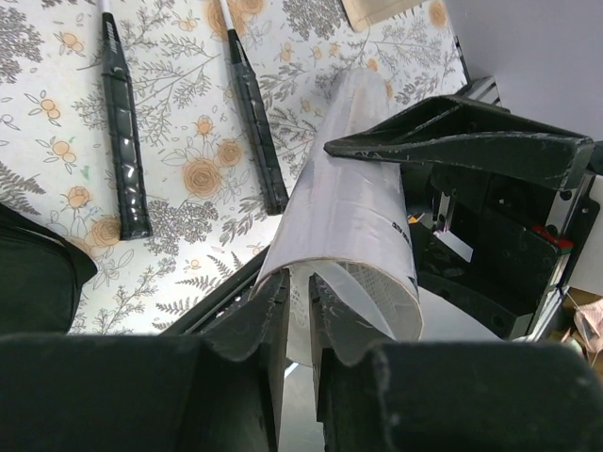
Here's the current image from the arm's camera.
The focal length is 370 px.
would 5.5cm of forward travel leave the gripper short of the bag at (44,270)
[A] Yes
[B] No
Answer: [A] Yes
how far left or right do the fingers have to go to be in line with the bag at (44,270)
[A] 21cm right
[B] 21cm left
Answer: [B] 21cm left
